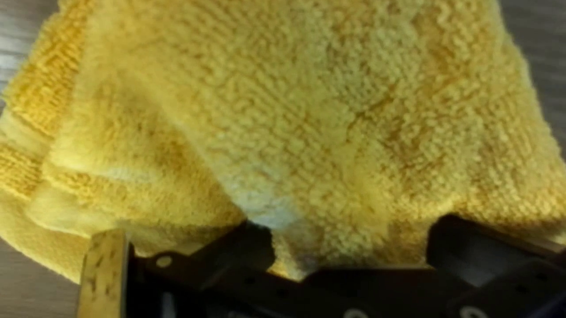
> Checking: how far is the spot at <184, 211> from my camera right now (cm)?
About 12 centimetres.
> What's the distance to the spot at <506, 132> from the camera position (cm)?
Its depth is about 10 centimetres.
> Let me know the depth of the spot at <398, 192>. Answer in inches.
Roughly 4 inches from the viewpoint.
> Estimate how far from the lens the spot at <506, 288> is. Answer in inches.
The spot at <506, 288> sits about 3 inches away.
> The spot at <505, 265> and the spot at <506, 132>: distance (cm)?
About 4 centimetres, straight-line.
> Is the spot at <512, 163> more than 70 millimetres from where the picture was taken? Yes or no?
yes
